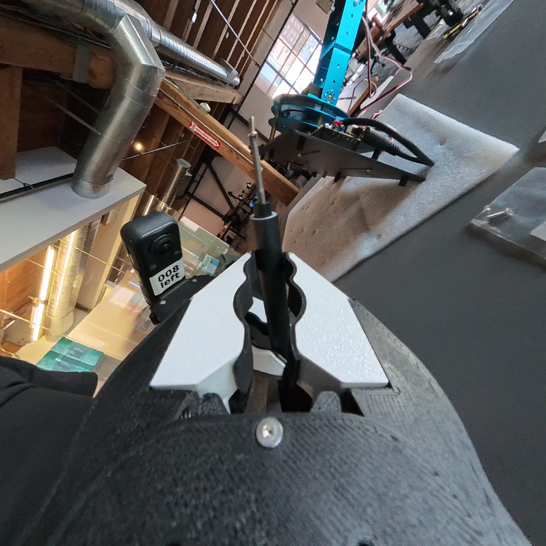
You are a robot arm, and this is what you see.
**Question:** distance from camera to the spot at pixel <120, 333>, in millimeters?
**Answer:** about 2193 mm

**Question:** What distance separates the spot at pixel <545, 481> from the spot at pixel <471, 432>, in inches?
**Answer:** about 0.8 in

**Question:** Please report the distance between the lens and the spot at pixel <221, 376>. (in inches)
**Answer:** about 2.6 in

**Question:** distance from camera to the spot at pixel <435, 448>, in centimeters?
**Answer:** about 5.1 cm

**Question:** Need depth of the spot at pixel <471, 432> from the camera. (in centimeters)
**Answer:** about 9.6 cm

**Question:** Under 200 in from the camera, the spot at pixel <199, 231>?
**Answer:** yes

